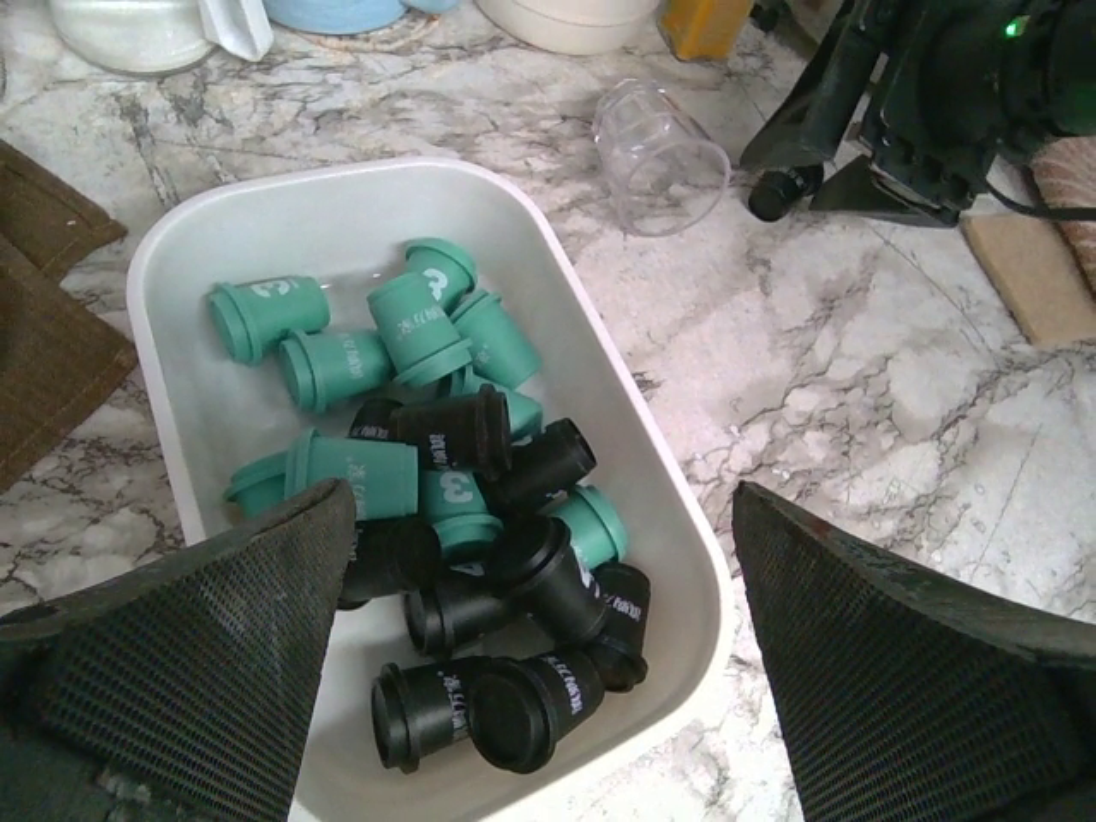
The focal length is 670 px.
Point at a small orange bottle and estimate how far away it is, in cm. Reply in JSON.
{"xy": [702, 29], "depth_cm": 44.2}
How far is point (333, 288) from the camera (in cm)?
31.6
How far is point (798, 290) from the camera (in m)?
0.40
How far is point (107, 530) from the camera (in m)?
0.26
